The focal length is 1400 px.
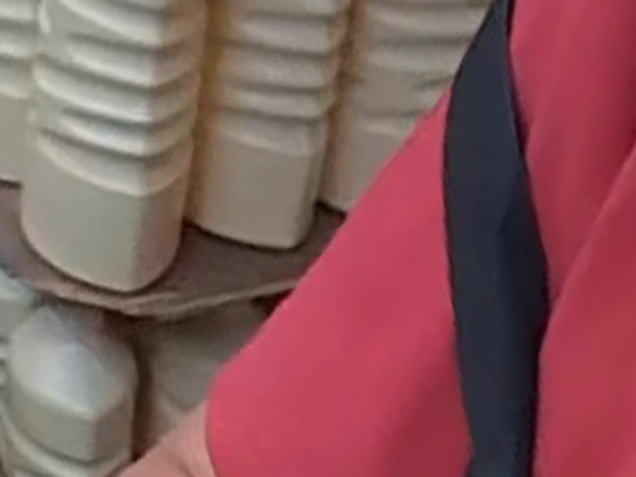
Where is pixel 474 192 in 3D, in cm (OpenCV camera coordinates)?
(3.1, -0.9, 29.3)

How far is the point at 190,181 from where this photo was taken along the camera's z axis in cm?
64.7

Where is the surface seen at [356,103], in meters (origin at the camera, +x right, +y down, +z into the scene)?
(0.017, -0.064, 0.671)

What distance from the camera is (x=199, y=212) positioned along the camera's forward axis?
66.1cm

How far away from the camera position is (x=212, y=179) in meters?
0.648

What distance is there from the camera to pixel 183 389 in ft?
2.485

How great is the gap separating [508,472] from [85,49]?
35.4cm

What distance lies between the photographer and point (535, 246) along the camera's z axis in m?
0.278

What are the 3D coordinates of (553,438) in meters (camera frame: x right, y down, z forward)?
(0.042, 0.036, 0.262)

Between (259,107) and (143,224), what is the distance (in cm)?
8.3

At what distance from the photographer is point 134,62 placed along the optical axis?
1.874 feet

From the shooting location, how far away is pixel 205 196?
0.653 meters

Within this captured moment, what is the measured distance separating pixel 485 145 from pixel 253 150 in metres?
0.361

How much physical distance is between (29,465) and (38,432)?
33mm

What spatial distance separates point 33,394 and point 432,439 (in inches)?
17.74

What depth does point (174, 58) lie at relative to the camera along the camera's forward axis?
58.1 cm

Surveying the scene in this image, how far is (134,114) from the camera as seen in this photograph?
584mm

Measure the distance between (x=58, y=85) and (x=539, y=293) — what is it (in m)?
0.361
